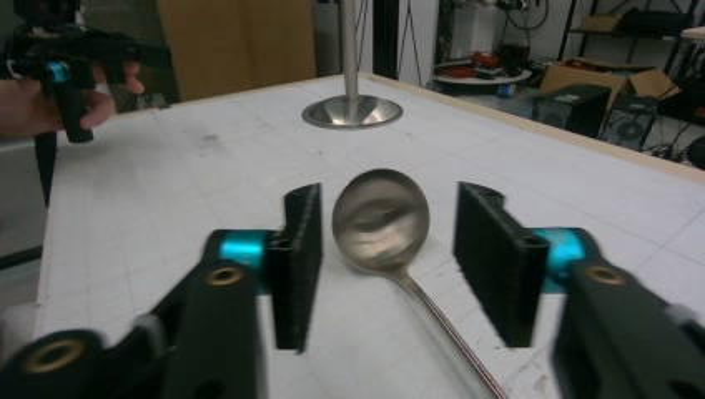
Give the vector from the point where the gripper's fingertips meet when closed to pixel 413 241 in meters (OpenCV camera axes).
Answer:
(0.032, 0.022, 0.131)

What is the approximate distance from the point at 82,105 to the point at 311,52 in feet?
5.866

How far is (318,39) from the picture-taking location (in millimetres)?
2375

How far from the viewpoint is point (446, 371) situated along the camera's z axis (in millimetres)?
177

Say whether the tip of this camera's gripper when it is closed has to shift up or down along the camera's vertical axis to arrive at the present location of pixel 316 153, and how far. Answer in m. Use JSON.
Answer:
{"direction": "up", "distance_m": 0.058}

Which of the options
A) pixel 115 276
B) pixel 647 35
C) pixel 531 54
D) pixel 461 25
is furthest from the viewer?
pixel 531 54

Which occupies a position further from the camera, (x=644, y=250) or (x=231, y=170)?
(x=231, y=170)

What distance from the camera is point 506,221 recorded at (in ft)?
0.257

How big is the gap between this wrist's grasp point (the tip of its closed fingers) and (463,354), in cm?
11.2

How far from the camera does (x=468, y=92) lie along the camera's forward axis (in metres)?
2.877

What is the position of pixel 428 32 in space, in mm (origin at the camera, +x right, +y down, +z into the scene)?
(520, -1141, 2466)

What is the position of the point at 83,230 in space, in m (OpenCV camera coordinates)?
(-0.221, 0.026, 0.295)

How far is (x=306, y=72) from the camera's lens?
2.056m

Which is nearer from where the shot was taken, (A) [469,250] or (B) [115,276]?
(A) [469,250]

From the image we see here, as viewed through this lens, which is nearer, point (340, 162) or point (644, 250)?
point (644, 250)

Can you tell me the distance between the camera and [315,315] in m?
0.211

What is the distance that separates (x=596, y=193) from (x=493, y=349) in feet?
0.684

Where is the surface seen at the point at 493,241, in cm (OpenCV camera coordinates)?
(3.2, 1.0, 8.2)

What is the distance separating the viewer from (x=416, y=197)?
0.243 m

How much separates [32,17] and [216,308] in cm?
42.7

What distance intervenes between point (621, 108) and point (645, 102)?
0.134m

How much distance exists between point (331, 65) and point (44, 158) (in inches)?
83.72

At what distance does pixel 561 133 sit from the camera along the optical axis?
43.5cm

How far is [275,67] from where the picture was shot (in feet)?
6.396

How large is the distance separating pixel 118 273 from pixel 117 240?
0.045 m

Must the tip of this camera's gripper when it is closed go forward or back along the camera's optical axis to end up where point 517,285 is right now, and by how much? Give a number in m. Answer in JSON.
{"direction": "back", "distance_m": 0.039}

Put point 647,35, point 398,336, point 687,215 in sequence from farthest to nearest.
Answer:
point 647,35 → point 687,215 → point 398,336
